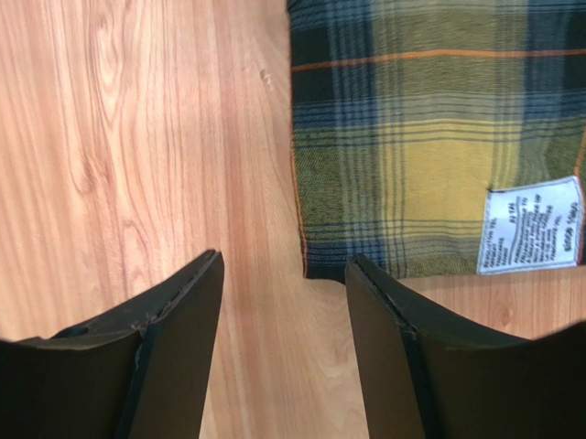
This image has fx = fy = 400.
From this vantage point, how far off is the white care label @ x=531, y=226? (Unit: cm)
17.7 cm
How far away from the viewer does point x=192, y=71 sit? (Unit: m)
0.181 m
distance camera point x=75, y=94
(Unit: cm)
17.7 cm
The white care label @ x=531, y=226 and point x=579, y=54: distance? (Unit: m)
0.072 m
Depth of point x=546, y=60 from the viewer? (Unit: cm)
15.7 cm
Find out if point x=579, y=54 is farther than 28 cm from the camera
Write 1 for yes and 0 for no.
0
